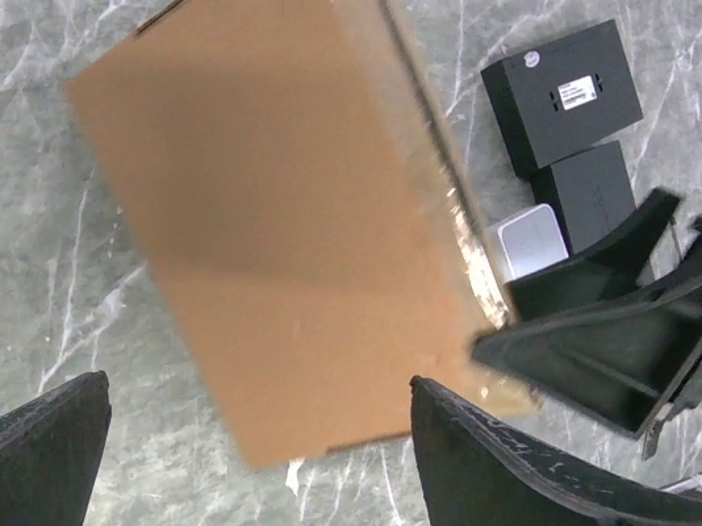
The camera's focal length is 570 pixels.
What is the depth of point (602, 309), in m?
0.25
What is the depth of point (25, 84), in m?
0.35
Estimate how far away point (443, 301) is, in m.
0.27
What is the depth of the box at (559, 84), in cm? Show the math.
True span ≈ 9.8 cm
Edges: (545, 44), (583, 148)
Span in pixels = √((583 - 545)² + (148 - 44)²) = 111 px
Depth = focal length · true span / span in pixels = 570 · 9.8 / 111 = 50.3 cm
